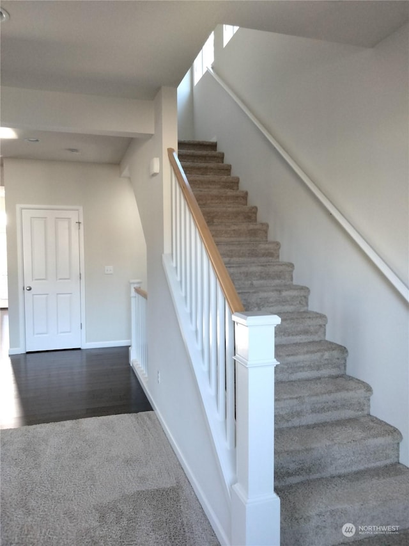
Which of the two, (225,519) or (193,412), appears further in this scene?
(193,412)

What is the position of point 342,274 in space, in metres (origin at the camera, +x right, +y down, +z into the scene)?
(0.95, 0.01, 2.76)

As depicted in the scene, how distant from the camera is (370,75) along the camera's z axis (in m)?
2.48

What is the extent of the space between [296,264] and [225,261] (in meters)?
0.59

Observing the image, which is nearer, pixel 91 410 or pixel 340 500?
pixel 340 500

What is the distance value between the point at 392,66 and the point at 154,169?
5.76 ft

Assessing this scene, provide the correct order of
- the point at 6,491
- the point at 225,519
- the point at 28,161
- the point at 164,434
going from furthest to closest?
1. the point at 28,161
2. the point at 164,434
3. the point at 6,491
4. the point at 225,519

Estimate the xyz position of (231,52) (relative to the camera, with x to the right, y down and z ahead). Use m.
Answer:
(0.32, -2.65, 4.83)

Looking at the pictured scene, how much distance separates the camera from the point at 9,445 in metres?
2.81

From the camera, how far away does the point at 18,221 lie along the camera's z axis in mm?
5340

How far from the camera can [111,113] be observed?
324cm

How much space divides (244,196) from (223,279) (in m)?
2.46

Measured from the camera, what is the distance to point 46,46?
92.1 inches

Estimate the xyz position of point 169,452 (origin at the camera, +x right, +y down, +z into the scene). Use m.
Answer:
(-0.24, 1.22, 2.73)

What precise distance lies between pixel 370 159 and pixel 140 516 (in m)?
2.42

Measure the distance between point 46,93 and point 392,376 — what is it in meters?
3.10

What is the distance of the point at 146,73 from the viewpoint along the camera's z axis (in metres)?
2.77

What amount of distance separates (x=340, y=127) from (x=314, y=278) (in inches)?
43.5

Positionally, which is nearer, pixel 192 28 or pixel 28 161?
pixel 192 28

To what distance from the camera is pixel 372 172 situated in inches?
97.7

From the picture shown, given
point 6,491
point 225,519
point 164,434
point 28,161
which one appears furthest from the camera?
point 28,161

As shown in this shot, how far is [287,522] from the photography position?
6.04ft

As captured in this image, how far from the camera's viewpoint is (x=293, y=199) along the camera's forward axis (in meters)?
3.37
